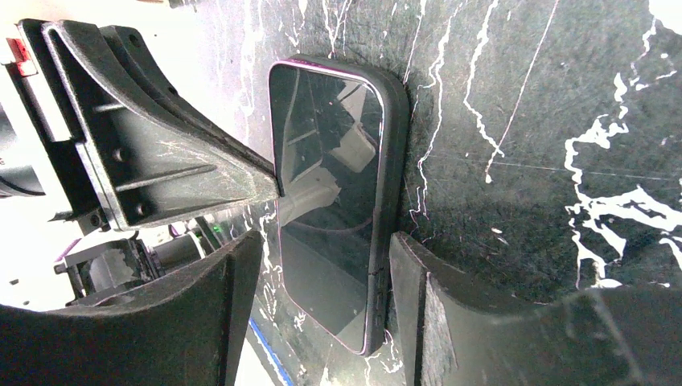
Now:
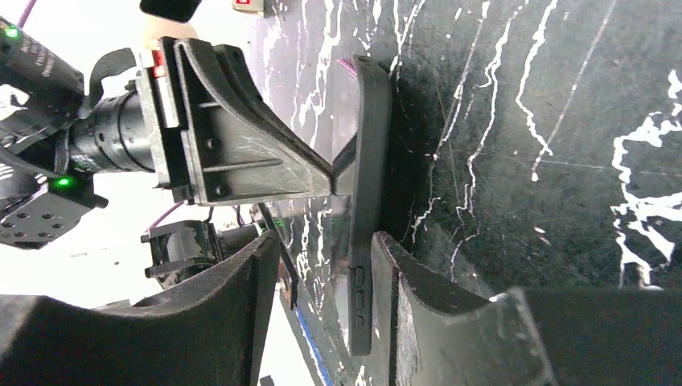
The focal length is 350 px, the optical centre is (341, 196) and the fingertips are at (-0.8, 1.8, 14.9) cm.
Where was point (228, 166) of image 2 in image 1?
[148, 181]
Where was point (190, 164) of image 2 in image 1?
[96, 184]
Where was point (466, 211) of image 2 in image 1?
[420, 213]
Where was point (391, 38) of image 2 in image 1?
[322, 33]
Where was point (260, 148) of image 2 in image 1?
[185, 154]
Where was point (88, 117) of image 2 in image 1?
out of view
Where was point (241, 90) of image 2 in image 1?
[149, 84]
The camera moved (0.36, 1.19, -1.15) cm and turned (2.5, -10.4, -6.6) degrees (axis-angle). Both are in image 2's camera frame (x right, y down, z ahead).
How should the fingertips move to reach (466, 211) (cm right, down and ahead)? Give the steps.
Same point in image 1: (420, 213)
Lens distortion: small
Without the rotation = (420, 213) rotated by (-2.5, 10.4, 6.6) degrees = (487, 243)
Disparity in y = 243 - 211 = 32 px
Pixels from centre = 243 - 196 = 47 px
Depth = (focal length · move down - pixels from centre · move ahead) / disparity = (350 · 1.19 - 47 · (-1.15)) / 32 = (416.5 - (-54.05)) / 32 = 470.55 / 32 = 14.7 cm
Right of the camera = (x - centre x) · depth / focal length = (466 - 341) · 14.7 / 350 = 5.2 cm
Down from the camera = (y - centre y) · depth / focal length = (211 - 196) · 14.7 / 350 = 0.6 cm
From the fingertips = (right, down, depth) - fingertips = (5.2, 0.6, 14.7) - (-0.8, 1.8, 14.9) = (6.0, -1.2, -0.2) cm
Is that point where the fingertips would close? no
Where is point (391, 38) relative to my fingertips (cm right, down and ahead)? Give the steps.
Same point in image 1: (322, 33)
Lens distortion: small, but the parallax is too slight for a reliable depth
Estimated depth ≈ 16.5 cm
Right of the camera = (x - centre x) · depth / focal length = (391 - 341) · 16.5 / 350 = 2.4 cm
Down from the camera = (y - centre y) · depth / focal length = (38 - 196) · 16.5 / 350 = -7.4 cm
From the fingertips = (right, down, depth) - fingertips = (2.4, -7.4, 16.5) - (-0.8, 1.8, 14.9) = (3.2, -9.2, 1.6) cm
Is that point where the fingertips would close? no
